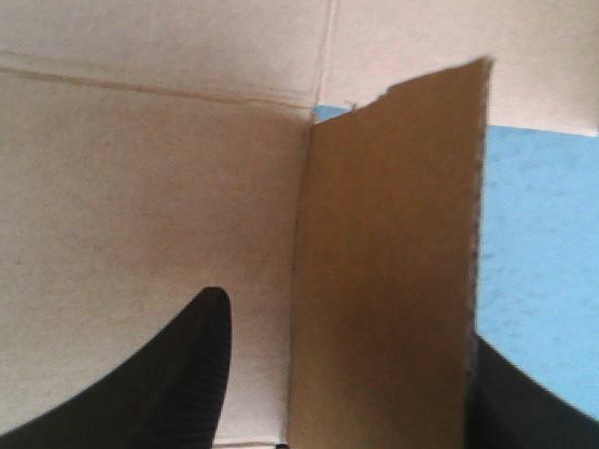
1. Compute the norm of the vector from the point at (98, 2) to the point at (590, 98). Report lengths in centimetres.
My estimate is 15.8 centimetres.
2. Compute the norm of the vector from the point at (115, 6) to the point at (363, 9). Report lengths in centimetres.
My estimate is 6.8 centimetres.
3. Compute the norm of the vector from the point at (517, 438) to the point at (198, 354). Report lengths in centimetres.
My estimate is 5.2 centimetres.
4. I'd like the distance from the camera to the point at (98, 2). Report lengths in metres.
Roughly 0.135 metres.
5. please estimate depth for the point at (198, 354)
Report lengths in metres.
About 0.095 metres from the camera.
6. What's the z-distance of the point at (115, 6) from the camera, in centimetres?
13.6 centimetres or so.
